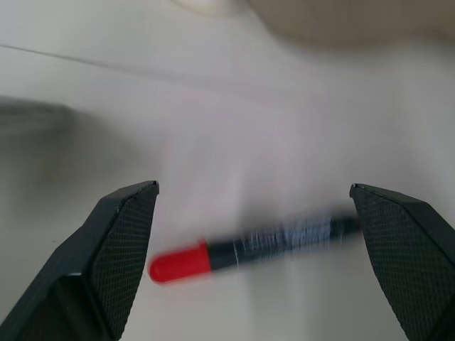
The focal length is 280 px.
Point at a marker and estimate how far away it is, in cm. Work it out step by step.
Location: (297, 234)
Endpoints: (250, 232), (257, 260)
Size in the image = sqrt((257 - 250)**2 + (260 - 232)**2) = 29 px
Real size ~ 1.6 cm
Depth = focal length * real size / size in the image = 280 * 1.6 / 29 = 15.4 cm
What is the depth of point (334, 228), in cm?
16.6
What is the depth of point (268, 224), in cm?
17.3
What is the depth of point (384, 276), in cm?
7.9
